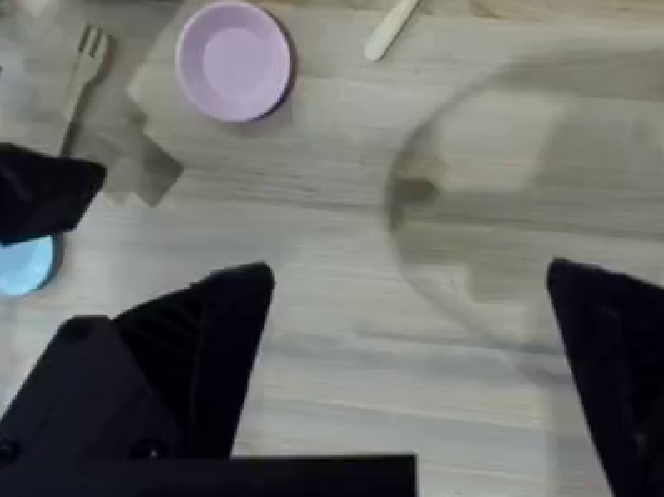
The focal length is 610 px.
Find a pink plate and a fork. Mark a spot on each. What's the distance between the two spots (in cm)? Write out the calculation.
Pink plate: at (236, 60), depth ≈ 41.2 cm
Fork: at (94, 42), depth ≈ 42.6 cm
Gap in the image plane ≈ 10.5 cm
Depth gap = 42.6 - 41.2 = 1.4 cm
Distance = √(gap in the image plane² + depth gap²) = √(10.5² + 1.4²) = 10.6 cm
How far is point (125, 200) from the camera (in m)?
0.444
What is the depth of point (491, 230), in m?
0.421
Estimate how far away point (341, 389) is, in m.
0.453
